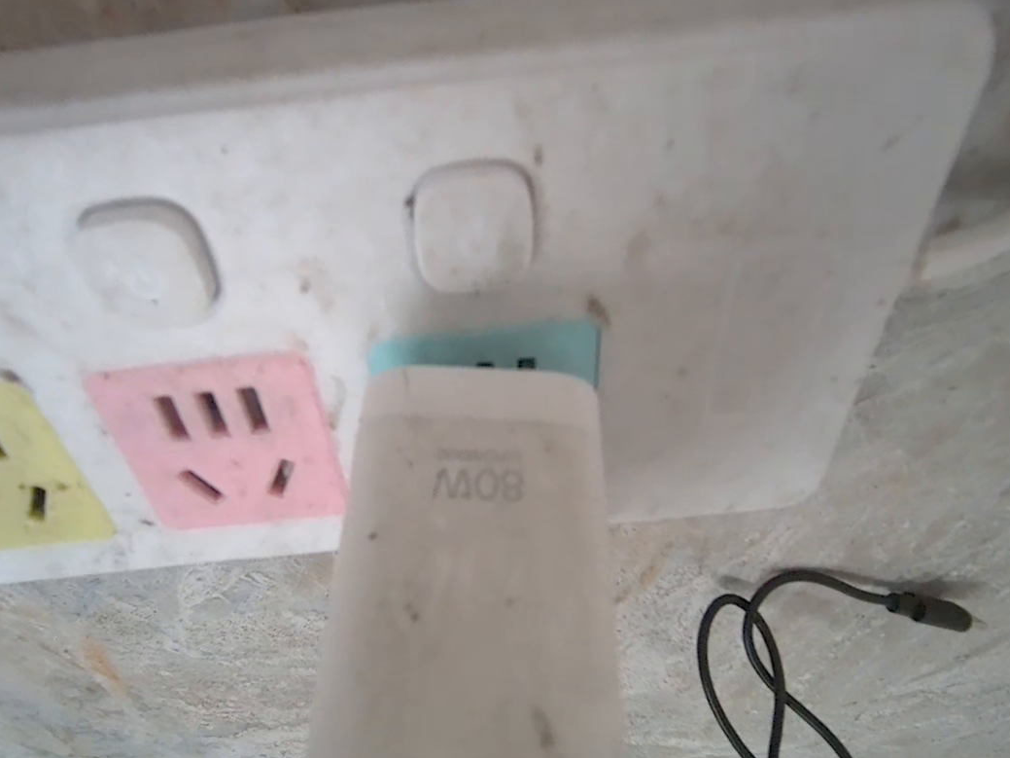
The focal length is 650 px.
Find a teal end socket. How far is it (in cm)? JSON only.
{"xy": [486, 344], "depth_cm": 10.2}
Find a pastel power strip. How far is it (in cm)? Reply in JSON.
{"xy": [268, 208], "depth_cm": 8.6}
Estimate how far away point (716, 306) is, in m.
0.103
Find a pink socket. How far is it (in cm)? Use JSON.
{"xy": [219, 441], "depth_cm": 11.4}
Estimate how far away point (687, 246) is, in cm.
9.5
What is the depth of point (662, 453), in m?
0.122
